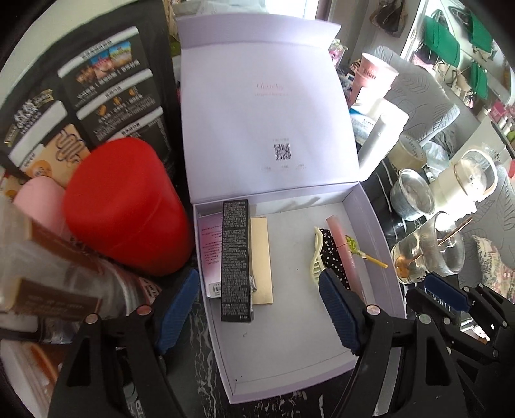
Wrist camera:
Suppose the red canister gets bumped leftward in the photo. Does that move it toward the centre? No.
Switching this landscape shot to portrait by rotating it 90 degrees to the left, is the red canister above or below the pink tube? Below.
If the arm reached for the image centre instead of the pink tube, which way would it be off from the pink tube, right or left? Left.
